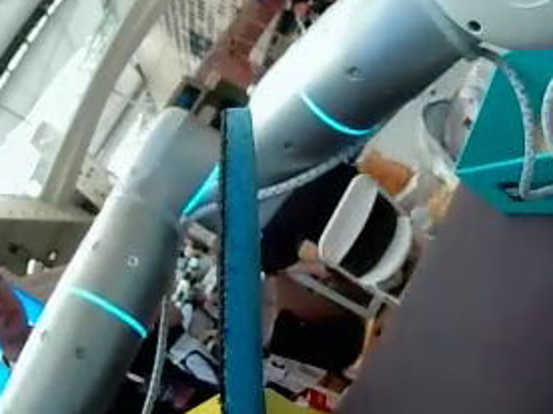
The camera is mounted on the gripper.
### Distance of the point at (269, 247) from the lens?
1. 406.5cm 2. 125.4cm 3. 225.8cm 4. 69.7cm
3

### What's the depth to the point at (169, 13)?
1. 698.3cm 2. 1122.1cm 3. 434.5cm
1

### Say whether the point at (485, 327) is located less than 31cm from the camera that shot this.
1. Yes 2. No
2

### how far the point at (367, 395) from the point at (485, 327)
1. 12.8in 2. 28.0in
1

